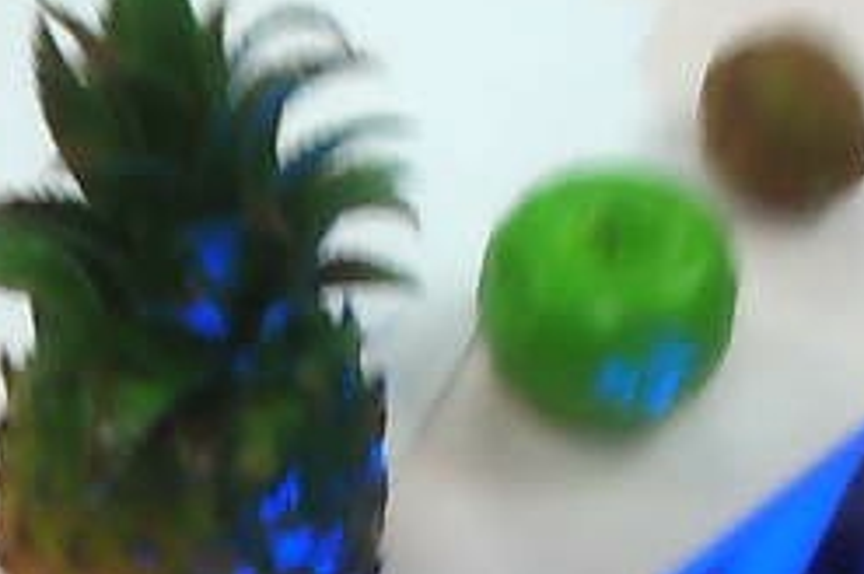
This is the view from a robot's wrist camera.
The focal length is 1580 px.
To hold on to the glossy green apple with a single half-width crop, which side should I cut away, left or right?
Left.
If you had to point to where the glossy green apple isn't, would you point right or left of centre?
Left.
